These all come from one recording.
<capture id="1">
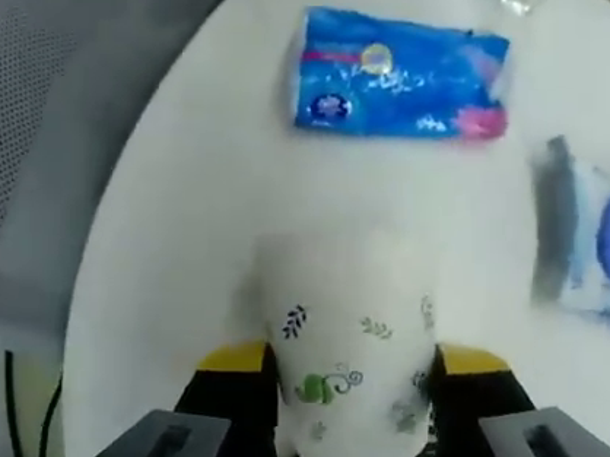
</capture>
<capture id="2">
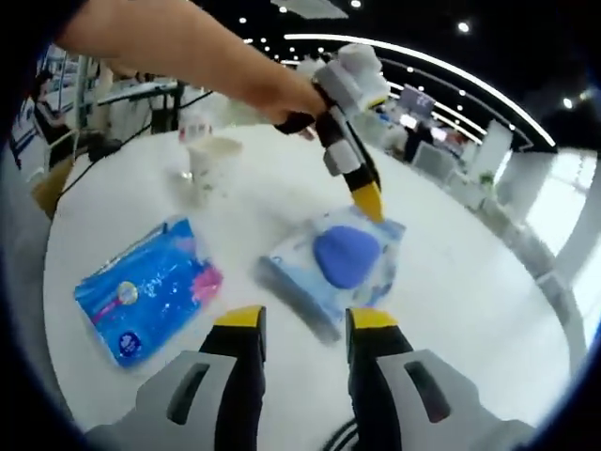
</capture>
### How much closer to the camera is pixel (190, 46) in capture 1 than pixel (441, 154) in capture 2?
136.3 cm

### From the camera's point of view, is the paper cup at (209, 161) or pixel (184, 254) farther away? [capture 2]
The paper cup at (209, 161)

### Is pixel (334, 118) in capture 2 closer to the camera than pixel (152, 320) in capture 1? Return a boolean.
False

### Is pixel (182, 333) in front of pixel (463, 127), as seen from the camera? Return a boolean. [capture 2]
True

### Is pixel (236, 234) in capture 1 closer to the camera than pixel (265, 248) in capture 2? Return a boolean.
True

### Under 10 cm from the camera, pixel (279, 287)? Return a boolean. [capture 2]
False

